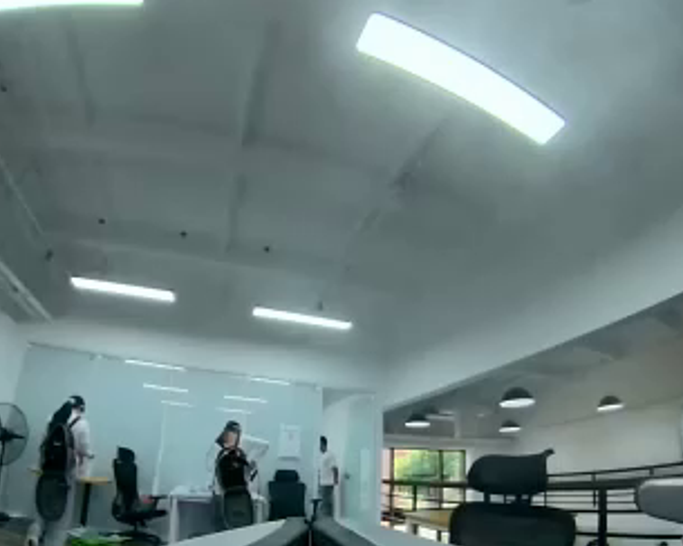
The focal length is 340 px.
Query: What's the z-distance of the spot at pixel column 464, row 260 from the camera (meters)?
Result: 4.28
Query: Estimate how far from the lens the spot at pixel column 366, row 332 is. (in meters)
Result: 5.51
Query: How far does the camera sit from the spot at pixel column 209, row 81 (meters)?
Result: 2.51
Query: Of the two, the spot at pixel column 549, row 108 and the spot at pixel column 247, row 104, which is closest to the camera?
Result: spot at pixel column 549, row 108
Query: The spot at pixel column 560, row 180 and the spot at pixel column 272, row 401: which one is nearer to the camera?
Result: spot at pixel column 560, row 180
